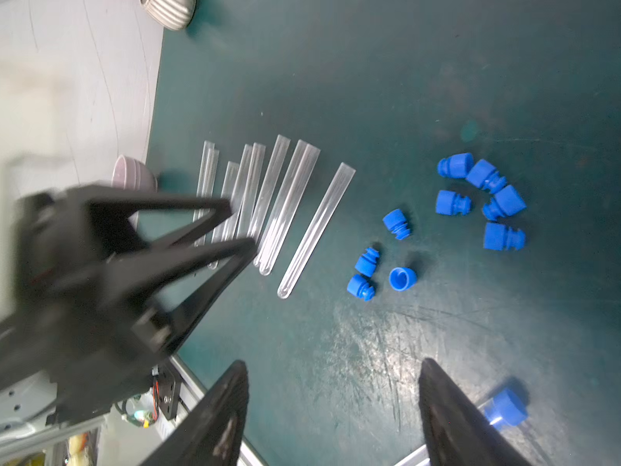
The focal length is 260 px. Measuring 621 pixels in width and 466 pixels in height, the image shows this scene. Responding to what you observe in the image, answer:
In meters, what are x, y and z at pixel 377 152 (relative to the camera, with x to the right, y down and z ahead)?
(0.063, -0.069, 0.234)

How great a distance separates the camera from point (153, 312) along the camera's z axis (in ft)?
0.479

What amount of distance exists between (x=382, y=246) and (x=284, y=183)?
0.488 ft

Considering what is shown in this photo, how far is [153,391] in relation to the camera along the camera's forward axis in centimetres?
49.5

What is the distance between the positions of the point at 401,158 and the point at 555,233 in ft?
0.382

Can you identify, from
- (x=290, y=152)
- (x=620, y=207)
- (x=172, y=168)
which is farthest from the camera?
(x=172, y=168)

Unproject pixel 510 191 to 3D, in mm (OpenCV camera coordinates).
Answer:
(124, -24, 152)

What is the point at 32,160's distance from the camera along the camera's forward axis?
59.5 centimetres

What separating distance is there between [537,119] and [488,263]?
0.302 ft

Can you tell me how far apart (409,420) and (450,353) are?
0.197ft

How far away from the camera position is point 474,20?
186 millimetres

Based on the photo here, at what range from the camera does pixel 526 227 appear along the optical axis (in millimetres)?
156

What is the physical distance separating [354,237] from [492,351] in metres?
0.130

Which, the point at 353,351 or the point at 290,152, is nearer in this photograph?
the point at 353,351

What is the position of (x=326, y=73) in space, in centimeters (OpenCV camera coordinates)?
(1.9, -16.5, 28.7)

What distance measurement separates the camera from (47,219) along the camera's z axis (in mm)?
136

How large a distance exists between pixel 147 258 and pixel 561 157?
0.773 ft

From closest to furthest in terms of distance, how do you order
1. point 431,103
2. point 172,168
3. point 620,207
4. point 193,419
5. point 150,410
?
1. point 193,419
2. point 620,207
3. point 431,103
4. point 150,410
5. point 172,168

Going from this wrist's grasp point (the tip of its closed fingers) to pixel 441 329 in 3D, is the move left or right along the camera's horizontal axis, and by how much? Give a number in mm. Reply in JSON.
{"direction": "right", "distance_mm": 89}

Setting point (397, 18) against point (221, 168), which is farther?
point (221, 168)

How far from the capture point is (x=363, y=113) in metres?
0.249

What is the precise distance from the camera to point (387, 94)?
23.3 cm

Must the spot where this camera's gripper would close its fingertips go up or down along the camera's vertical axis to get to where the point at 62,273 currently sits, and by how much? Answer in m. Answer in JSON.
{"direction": "up", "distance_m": 0.032}

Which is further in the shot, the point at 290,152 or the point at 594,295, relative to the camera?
the point at 290,152

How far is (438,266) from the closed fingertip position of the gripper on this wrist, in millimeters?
133

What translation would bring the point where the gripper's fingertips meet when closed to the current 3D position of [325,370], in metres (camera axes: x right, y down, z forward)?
(0.008, 0.075, 0.159)

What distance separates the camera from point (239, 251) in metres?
0.168
